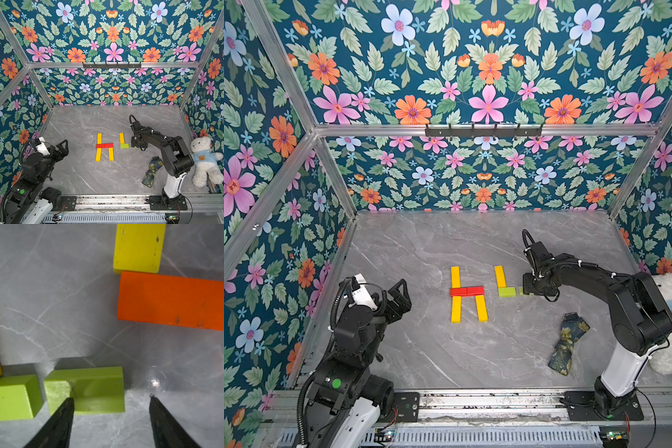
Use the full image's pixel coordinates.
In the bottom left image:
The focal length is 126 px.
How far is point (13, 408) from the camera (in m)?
0.100
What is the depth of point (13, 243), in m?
0.091
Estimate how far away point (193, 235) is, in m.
0.086
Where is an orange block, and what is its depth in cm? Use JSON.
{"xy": [189, 301], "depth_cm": 8.1}
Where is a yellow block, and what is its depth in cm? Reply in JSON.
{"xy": [138, 247], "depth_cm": 7.9}
